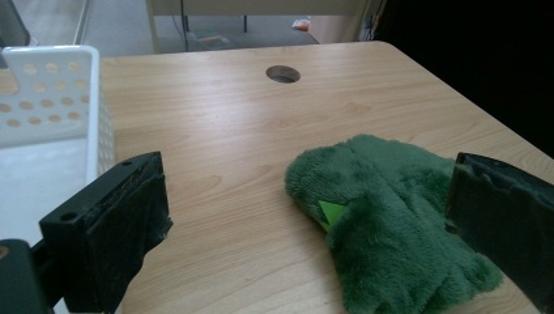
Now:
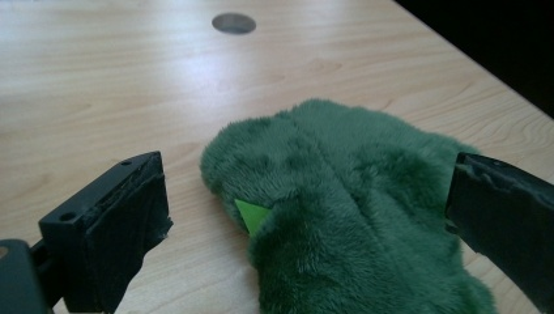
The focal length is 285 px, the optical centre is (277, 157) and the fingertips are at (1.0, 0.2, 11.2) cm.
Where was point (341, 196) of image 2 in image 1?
[394, 197]
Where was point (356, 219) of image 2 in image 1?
[405, 210]
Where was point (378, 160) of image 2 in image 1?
[415, 175]
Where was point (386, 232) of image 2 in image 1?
[425, 220]
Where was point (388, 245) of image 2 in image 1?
[428, 227]
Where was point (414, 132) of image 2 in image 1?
[437, 158]
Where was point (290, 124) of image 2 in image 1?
[350, 151]
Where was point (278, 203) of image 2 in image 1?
[352, 201]
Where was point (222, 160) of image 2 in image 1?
[304, 175]
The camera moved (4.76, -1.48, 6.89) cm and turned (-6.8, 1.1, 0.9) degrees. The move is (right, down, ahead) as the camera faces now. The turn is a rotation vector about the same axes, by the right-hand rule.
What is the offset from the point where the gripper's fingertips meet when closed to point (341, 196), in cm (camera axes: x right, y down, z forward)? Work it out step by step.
Same point in image 1: (394, 197)
Lens distortion: small
Corrected for the turn = (394, 197) rotated by (6.8, -1.1, -0.9) degrees = (387, 161)
Parallax in x = 387 − 341 = 46 px
Pixels from centre = 387 − 277 = 110 px
Depth = (focal length × move right − pixels from centre × move ahead) ÷ parallax = (285 × 4.76 − 110 × 6.89) ÷ 46 = (1356.6 − 757.9) ÷ 46 = 598.7 ÷ 46 = 13.0 cm
Right of the camera = (x − centre x) × depth ÷ focal length = (341 − 277) × 13.0 ÷ 285 = 2.9 cm
Down from the camera = (y − centre y) × depth ÷ focal length = (196 − 157) × 13.0 ÷ 285 = 1.8 cm
From the fingertips = (right, down, depth) − fingertips = (2.9, 1.8, 13.0) − (1.0, 0.2, 11.2) = (1.9, 1.6, 1.8) cm
Is that point where the fingertips would close? no
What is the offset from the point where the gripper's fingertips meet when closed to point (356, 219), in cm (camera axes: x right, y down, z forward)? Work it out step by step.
Same point in image 1: (405, 210)
Lens distortion: small
Corrected for the turn = (405, 210) rotated by (6.8, -1.1, -0.9) degrees = (397, 173)
Parallax in y = 173 − 219 = -46 px
Pixels from centre = 173 − 157 = 16 px
Depth = (focal length × move down − pixels from centre × move ahead) ÷ parallax = (285 × (-1.48) − 16 × 6.89) ÷ (-46) = (-421.8 − 110.24) ÷ (-46) = -532.04 ÷ (-46) = 11.6 cm
Right of the camera = (x − centre x) × depth ÷ focal length = (356 − 277) × 11.6 ÷ 285 = 3.2 cm
Down from the camera = (y − centre y) × depth ÷ focal length = (219 − 157) × 11.6 ÷ 285 = 2.5 cm
From the fingertips = (right, down, depth) − fingertips = (3.2, 2.5, 11.6) − (1.0, 0.2, 11.2) = (2.2, 2.3, 0.4) cm
Is that point where the fingertips would close? no
